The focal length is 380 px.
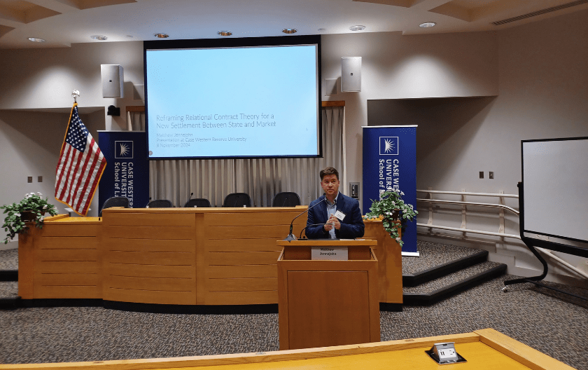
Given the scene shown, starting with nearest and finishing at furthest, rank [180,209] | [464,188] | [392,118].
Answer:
[180,209] < [464,188] < [392,118]

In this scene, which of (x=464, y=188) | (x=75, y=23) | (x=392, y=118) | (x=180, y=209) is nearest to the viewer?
(x=180, y=209)

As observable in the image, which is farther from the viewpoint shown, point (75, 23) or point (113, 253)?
point (75, 23)

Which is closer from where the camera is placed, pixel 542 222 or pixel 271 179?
pixel 542 222

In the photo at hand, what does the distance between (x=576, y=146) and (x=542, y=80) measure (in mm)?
1554

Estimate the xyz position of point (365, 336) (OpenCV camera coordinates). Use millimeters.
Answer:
(423, 888, 2252)

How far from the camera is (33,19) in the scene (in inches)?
196

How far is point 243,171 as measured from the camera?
20.0ft

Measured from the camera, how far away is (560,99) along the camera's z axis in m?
5.06

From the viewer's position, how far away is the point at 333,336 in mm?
2254

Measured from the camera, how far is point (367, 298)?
7.42 ft

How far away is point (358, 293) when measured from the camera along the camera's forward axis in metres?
2.26

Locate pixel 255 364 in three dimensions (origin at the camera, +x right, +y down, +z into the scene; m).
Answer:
(-0.13, 0.62, 1.33)

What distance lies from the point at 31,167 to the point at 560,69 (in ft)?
28.2

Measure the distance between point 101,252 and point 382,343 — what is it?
3637mm

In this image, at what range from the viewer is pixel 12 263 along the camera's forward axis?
5496 millimetres

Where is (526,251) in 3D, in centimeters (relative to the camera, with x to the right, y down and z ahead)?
(326, 93, 535)

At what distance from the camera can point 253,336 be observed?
3.43m

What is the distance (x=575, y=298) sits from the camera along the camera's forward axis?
4406 mm

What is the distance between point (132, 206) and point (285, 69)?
10.4ft

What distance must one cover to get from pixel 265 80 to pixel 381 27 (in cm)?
187

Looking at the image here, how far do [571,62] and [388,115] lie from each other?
3050 millimetres

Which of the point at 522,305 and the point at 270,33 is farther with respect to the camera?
the point at 270,33
